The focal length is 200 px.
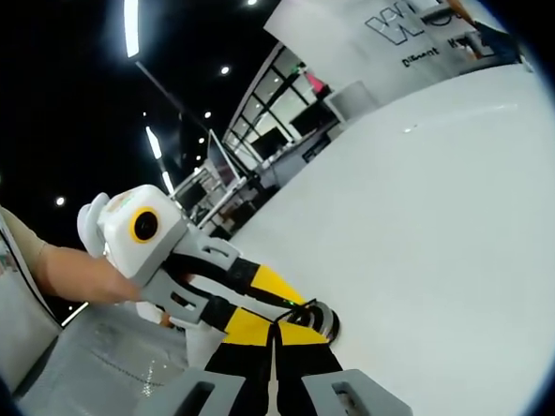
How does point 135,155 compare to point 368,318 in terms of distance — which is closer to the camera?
point 368,318

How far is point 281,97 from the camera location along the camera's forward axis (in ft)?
11.361

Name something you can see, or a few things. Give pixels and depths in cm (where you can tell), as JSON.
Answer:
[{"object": "wheel", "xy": [318, 319], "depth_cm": 12.1}, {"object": "black rubber ring", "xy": [300, 311]}]

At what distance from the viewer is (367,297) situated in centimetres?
13.4

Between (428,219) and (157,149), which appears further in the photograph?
(157,149)

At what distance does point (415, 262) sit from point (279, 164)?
7.116ft

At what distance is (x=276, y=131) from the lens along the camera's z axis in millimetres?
2666

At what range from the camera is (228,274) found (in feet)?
0.480

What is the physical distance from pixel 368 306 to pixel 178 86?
3487 millimetres

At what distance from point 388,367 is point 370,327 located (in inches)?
1.41

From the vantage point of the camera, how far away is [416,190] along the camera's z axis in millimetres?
192

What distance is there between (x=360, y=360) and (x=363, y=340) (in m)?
0.015

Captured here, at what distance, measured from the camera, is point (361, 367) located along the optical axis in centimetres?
8.6

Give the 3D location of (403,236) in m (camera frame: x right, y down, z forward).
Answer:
(0.117, 0.024, 0.157)

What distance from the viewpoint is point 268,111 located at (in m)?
3.856

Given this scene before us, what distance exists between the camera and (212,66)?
2.470 metres

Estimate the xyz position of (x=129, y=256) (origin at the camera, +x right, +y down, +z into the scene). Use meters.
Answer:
(-0.101, 0.031, 0.106)

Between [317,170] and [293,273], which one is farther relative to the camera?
[317,170]
